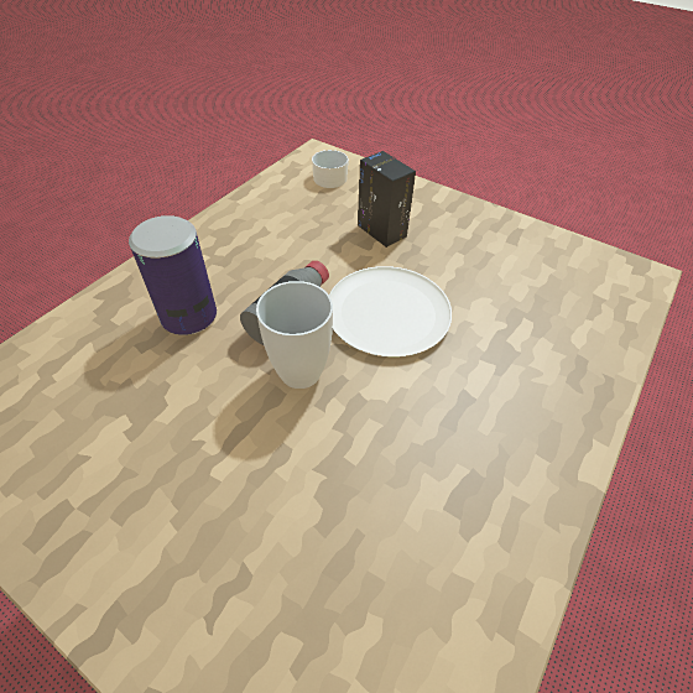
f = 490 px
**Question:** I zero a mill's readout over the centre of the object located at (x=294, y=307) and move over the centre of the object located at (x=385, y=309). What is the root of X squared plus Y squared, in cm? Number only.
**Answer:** 13.5

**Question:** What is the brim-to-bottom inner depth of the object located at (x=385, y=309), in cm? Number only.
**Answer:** 0.8

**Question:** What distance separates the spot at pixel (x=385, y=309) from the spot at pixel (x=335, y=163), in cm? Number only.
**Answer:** 32.8

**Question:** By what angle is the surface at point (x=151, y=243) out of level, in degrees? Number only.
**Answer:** 0

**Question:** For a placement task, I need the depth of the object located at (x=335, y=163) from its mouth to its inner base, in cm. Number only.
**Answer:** 3.0

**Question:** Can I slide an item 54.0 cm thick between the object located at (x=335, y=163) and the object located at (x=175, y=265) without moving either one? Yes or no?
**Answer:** No.

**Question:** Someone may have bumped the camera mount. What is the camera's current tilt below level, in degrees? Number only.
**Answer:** 50

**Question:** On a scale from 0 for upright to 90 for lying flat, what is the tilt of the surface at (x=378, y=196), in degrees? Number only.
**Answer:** 0

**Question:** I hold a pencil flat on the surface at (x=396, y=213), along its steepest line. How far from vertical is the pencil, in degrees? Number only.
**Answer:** 0

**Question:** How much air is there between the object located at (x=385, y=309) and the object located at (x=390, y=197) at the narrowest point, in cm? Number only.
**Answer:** 5.1

